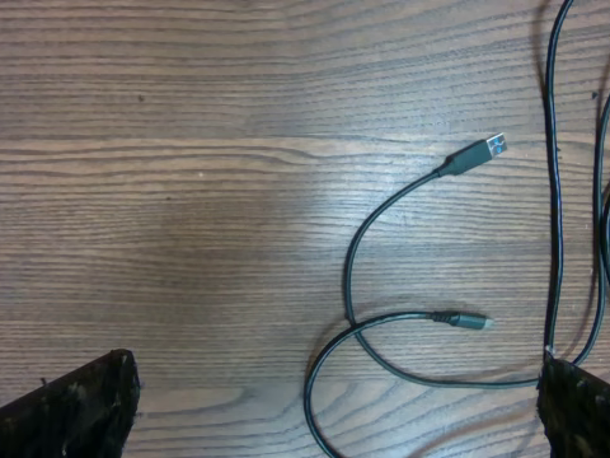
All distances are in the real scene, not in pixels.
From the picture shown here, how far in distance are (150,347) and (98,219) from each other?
0.291ft

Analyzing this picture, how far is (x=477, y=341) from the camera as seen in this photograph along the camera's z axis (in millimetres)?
270

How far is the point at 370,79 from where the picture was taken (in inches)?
10.48

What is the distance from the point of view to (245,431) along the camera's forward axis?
27.7 centimetres

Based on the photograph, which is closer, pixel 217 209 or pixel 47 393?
pixel 47 393

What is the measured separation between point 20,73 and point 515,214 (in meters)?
0.330

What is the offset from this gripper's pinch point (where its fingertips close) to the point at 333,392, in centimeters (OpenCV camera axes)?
(1.1, 7.5, 17.9)

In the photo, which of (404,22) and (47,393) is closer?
(47,393)

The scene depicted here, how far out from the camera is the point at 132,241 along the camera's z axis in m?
0.275

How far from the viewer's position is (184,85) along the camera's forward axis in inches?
10.65

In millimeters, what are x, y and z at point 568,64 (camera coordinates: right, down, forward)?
(179, -112, 262)

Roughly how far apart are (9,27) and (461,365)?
36.2 centimetres

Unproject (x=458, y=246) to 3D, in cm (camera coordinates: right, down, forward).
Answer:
(10.3, 1.1, 26.8)

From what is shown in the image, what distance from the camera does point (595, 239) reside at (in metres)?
0.265

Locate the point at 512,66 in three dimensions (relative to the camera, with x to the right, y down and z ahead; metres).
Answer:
(0.139, -0.109, 0.263)

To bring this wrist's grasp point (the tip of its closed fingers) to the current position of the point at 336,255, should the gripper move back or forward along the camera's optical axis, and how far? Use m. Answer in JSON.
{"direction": "forward", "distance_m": 0.176}

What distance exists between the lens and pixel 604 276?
0.265 metres

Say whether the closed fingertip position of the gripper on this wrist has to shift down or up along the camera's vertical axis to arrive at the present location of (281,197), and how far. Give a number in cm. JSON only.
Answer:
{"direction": "up", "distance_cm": 5.4}

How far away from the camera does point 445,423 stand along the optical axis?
273mm

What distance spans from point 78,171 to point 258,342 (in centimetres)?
15.8

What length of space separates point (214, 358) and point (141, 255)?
0.081 metres

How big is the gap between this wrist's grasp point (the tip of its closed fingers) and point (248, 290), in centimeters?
18.4

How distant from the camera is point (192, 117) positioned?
271mm

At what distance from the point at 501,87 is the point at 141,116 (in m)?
0.235
